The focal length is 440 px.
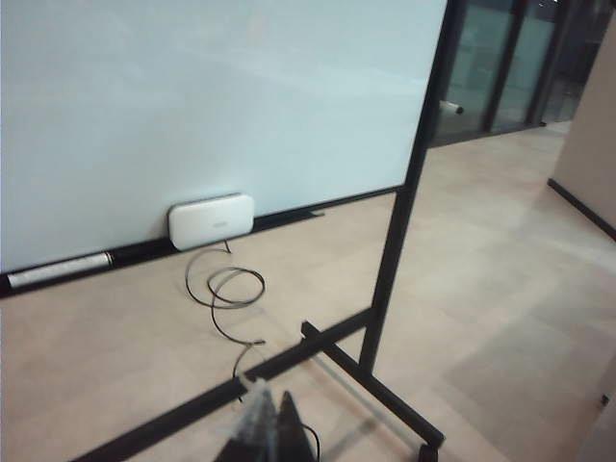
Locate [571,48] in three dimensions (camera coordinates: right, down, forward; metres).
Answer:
(2.545, -1.835, 4.377)

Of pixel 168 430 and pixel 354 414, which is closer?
pixel 168 430

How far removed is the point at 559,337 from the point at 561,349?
8.0 cm

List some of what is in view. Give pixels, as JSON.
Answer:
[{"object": "marker pen", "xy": [449, 108]}]

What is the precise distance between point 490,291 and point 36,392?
1686 millimetres

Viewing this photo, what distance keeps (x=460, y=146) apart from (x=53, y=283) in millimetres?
4082

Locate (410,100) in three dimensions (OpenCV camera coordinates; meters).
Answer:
(0.183, -0.256, 0.852)

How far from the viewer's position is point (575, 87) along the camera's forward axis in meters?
4.67

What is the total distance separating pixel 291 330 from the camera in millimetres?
1499

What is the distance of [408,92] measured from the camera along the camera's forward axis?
837 millimetres

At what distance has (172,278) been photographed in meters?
1.68

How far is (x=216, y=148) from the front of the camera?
23.71 inches

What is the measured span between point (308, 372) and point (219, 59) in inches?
40.45

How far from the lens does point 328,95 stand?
701 millimetres

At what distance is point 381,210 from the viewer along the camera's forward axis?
2.57m

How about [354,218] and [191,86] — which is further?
[354,218]

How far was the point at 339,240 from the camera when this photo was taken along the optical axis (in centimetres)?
215.0

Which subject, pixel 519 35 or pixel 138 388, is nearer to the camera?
pixel 138 388
